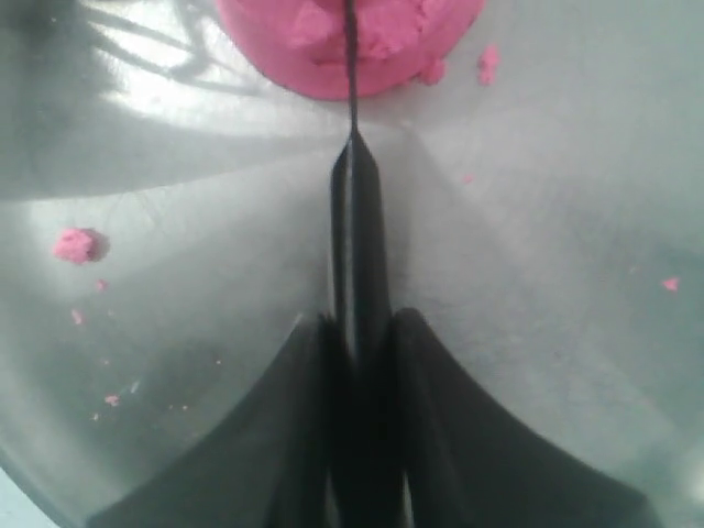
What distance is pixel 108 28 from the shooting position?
0.143 meters

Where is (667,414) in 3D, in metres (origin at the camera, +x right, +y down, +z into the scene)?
(0.079, 0.044, 0.136)

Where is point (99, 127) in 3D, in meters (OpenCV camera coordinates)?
(-0.065, -0.029, 0.142)

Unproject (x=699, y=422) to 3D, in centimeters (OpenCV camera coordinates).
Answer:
(8.7, 4.6, 13.6)

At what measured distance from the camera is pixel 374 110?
141 mm

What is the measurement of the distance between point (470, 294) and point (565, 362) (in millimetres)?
29

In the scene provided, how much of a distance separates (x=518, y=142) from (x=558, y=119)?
12 mm

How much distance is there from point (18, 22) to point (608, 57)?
153 mm

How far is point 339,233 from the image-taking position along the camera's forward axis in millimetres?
112

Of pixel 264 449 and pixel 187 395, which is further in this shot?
pixel 187 395

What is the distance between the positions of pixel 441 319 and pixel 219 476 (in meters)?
0.082

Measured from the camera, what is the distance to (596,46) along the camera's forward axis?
0.463ft

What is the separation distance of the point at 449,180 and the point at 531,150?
0.023 m

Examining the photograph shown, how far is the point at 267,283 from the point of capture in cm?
13.9

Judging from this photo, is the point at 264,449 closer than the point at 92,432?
Yes

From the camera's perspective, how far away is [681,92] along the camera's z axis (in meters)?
0.140

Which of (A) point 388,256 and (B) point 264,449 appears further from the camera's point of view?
(A) point 388,256

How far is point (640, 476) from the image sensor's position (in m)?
0.135

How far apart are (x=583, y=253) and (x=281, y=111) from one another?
8.6 cm

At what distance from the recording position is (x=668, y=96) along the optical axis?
0.140 metres

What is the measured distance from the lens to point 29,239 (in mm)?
139
